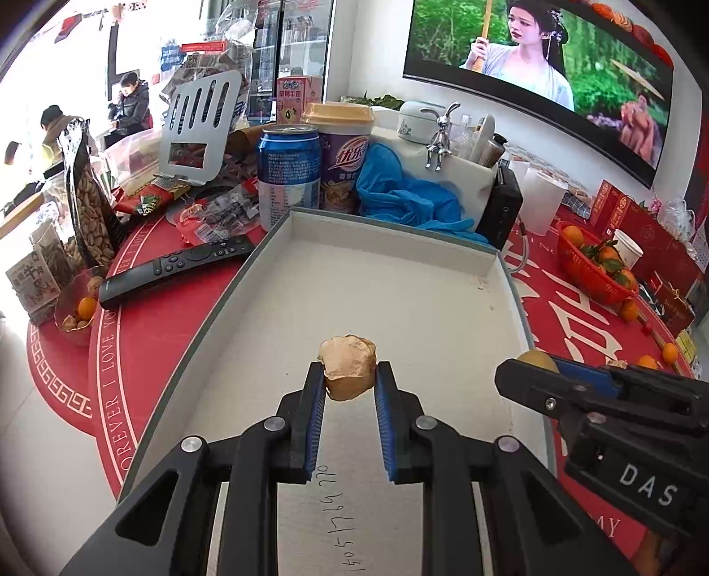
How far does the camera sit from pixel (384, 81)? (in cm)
153.6 centimeters
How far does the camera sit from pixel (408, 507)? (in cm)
10.6 centimeters
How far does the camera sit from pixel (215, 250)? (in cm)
22.6 centimeters
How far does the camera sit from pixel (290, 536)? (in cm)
8.8 centimeters
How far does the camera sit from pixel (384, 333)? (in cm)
19.3 centimeters
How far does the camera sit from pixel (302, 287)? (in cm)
21.8 centimeters
